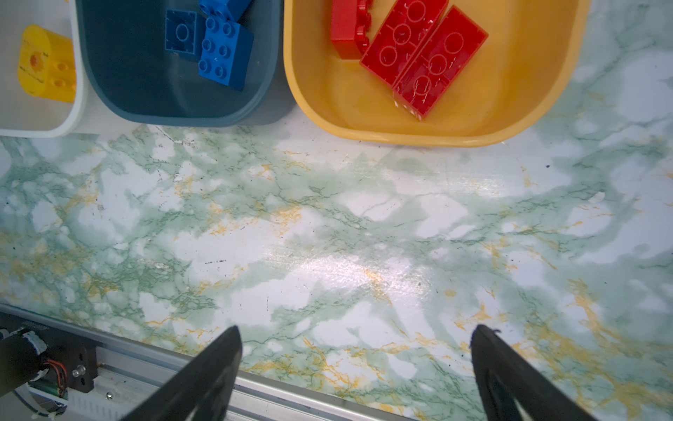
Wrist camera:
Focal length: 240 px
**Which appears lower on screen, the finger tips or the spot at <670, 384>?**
The spot at <670, 384>

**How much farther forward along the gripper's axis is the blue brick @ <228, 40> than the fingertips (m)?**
Approx. 0.180 metres

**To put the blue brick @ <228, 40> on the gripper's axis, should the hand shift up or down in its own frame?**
Up

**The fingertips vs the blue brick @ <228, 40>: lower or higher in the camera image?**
Lower

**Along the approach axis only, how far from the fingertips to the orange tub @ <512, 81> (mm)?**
Approx. 129 millimetres

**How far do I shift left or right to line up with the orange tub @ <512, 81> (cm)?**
11.8 centimetres right

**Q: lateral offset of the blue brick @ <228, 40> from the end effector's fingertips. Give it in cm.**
10.6 centimetres left

